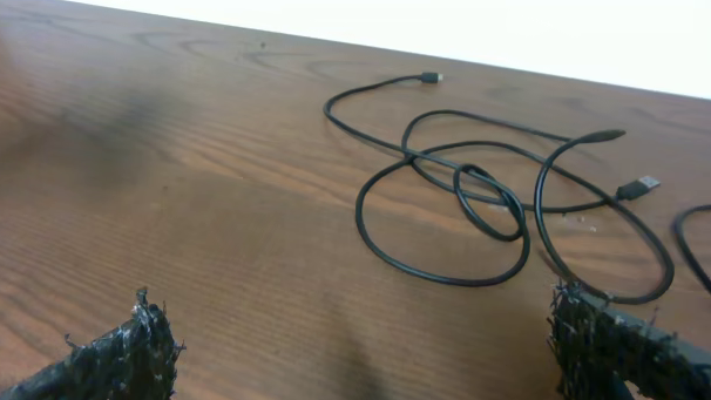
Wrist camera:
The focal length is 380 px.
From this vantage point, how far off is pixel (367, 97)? 44.5cm
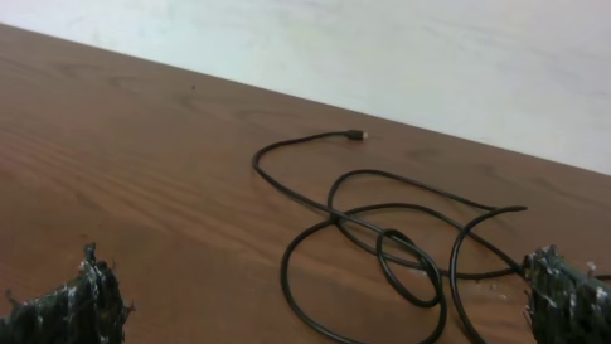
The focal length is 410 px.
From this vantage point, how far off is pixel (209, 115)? 54.8cm
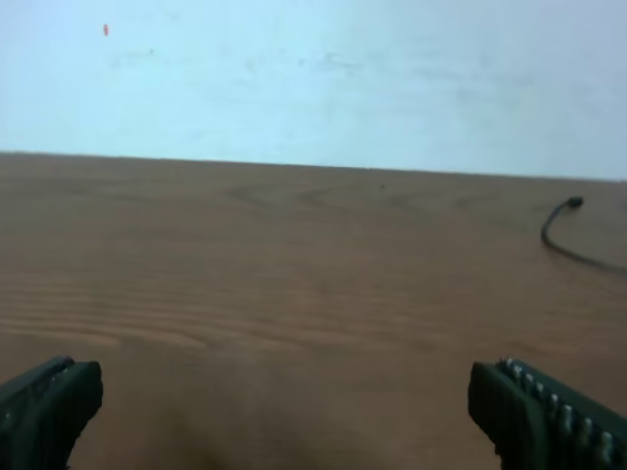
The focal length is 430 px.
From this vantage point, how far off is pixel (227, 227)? 46.2cm
